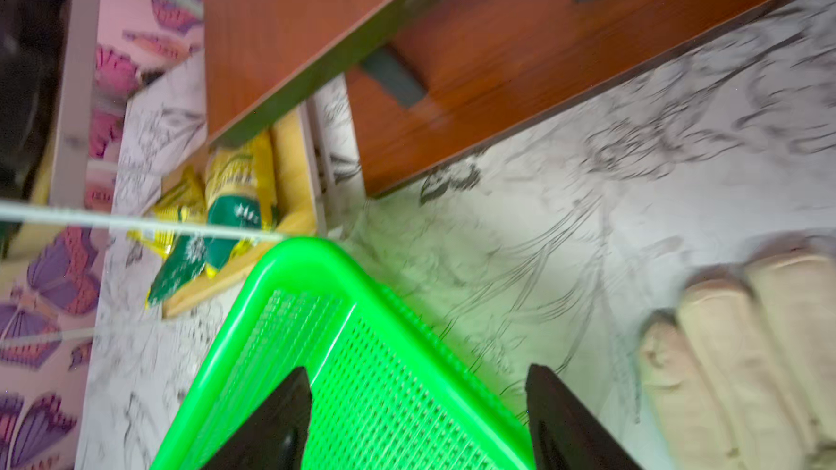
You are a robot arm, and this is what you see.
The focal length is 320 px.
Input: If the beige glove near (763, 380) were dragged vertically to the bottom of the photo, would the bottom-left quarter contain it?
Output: no
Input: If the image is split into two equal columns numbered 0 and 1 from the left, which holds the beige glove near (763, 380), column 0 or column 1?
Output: column 1
